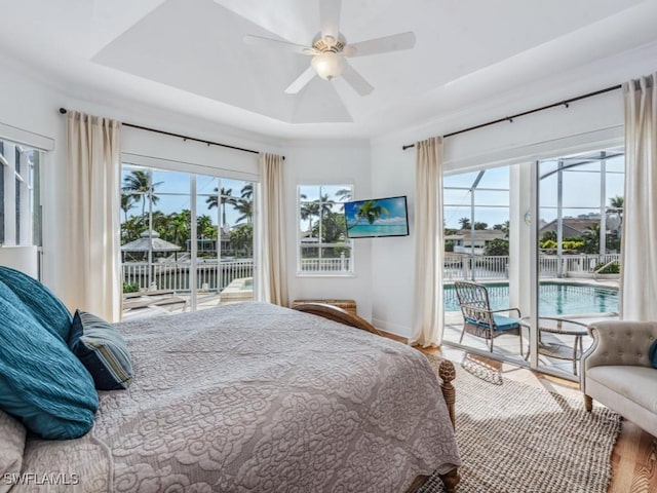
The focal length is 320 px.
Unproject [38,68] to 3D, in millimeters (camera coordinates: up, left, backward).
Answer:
(1501, 2444, -2711)

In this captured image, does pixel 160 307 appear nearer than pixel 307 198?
Yes

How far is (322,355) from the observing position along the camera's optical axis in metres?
1.49

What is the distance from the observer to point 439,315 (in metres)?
3.85

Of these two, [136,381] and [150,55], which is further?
[150,55]

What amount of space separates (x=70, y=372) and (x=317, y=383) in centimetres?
81

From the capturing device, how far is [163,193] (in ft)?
12.5

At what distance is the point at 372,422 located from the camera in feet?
4.13

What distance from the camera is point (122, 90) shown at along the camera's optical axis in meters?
3.09

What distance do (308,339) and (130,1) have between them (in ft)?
8.51

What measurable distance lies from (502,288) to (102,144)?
463cm

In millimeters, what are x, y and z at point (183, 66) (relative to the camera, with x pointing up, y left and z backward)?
(1623, 1309, -2898)

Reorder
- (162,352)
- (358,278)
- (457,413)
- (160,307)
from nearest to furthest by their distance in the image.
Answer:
(162,352) < (457,413) < (160,307) < (358,278)

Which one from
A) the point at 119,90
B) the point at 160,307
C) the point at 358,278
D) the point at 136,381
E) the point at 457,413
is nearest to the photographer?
the point at 136,381

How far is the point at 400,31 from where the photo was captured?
2.64 m

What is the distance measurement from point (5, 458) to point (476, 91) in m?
3.87

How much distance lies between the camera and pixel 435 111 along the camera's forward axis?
3.65m

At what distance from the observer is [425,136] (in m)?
4.02

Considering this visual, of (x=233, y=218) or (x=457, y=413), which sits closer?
(x=457, y=413)

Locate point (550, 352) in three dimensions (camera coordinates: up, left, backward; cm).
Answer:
(-104, -218, -316)

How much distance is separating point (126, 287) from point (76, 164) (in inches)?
53.3

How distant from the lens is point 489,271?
13.2 ft

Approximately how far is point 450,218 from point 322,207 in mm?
1791
